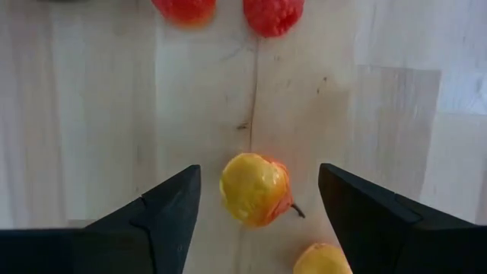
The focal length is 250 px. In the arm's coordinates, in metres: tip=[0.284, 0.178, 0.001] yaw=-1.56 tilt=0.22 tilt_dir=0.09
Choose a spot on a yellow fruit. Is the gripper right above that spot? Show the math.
Yellow fruit: pixel (254, 181)
Where the gripper would land: (266, 178)
Offset right in the picture ~ -0.006 m
Offset up in the picture ~ 0.002 m
Picture right, in the arm's axes = (cos(yaw), sin(yaw)) = (cos(-1.56), sin(-1.56)) = (0.011, -1.000)
Picture up, in the arm's axes = (-sin(yaw), cos(yaw)) = (1.000, 0.011)
Move = offset right * picture right + offset up * picture up = -0.006 * (0.011, -1.000) + 0.002 * (1.000, 0.011) = (0.002, 0.006) m
Goal = tip + move = (0.284, 0.178) + (0.002, 0.006) = (0.286, 0.184) m
Distance to move = sqrt(0.002**2 + 0.006**2) = 0.006 m
Lined up (within 0.02 m)? 0.006 < 0.02, so yes
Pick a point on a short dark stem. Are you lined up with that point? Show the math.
Short dark stem: pixel (294, 206)
Where the gripper would land: (266, 178)
Offset right in the picture ~ 0.016 m
Offset up in the picture ~ -0.018 m
Picture right, in the arm's axes = (cos(yaw), sin(yaw)) = (cos(-1.56), sin(-1.56)) = (0.011, -1.000)
Picture up, in the arm's axes = (-sin(yaw), cos(yaw)) = (1.000, 0.011)
Move = offset right * picture right + offset up * picture up = 0.016 * (0.011, -1.000) + (-0.018) * (1.000, 0.011) = (-0.018, -0.016) m
Goal = tip + move = (0.284, 0.178) + (-0.018, -0.016) = (0.266, 0.162) m
Distance to move = sqrt((-0.018)**2 + (-0.016)**2) = 0.024 m
Lined up (within 0.02 m)? 0.024 >= 0.02, so no
